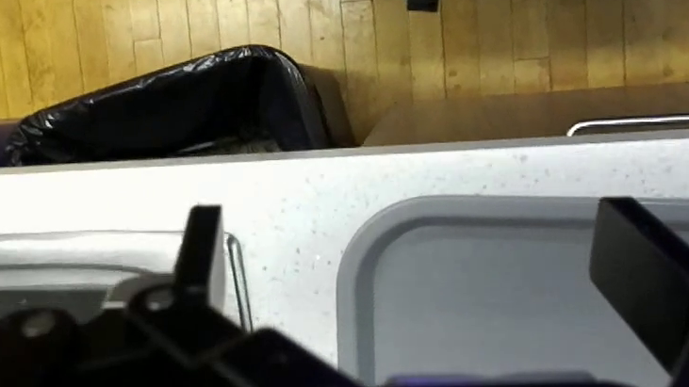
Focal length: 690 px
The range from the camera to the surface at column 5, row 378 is 92 millimeters.
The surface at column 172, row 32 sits 1294 millimeters from the camera.
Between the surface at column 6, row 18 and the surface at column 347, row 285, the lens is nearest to the surface at column 347, row 285.
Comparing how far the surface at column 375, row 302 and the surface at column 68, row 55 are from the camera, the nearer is the surface at column 375, row 302.
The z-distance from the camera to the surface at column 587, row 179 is 386 millimeters.
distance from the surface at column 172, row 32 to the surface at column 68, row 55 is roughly 230 millimeters
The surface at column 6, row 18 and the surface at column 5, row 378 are 1452 millimeters apart.
